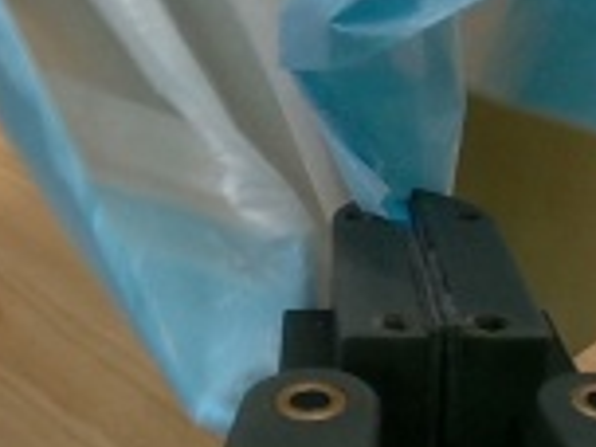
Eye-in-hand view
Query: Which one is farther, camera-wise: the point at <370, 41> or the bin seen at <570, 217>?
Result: The bin seen at <570, 217>, it's more distant.
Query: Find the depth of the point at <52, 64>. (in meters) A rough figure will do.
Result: It's 0.13 meters away.
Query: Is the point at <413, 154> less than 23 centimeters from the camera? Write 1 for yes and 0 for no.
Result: 1
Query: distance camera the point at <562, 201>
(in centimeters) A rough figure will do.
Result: I'd estimate 20 centimeters.
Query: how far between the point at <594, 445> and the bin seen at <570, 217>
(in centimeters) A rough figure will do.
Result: 15 centimeters
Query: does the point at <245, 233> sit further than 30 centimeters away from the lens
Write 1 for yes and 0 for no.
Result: 0
